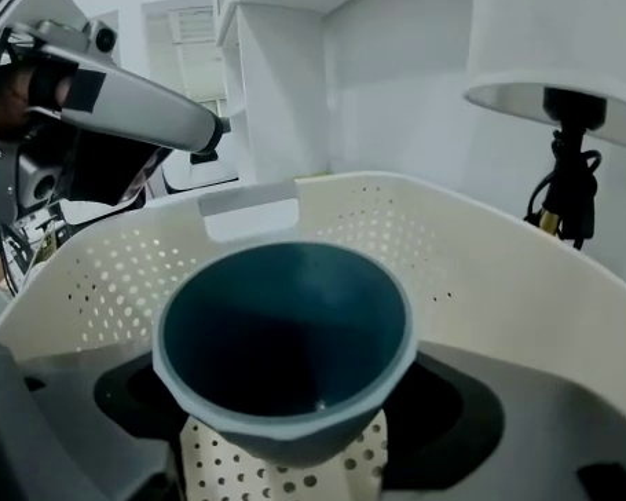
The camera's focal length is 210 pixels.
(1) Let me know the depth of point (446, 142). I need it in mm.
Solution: Around 304 mm.
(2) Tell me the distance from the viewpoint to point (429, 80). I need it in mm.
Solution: 277 mm or so.
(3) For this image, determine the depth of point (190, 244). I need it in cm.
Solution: 13.5 cm or so.
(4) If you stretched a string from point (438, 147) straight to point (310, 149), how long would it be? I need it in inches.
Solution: Just about 13.6 in.
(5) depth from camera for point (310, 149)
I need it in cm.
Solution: Its depth is about 55.1 cm.
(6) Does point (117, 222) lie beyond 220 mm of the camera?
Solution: No
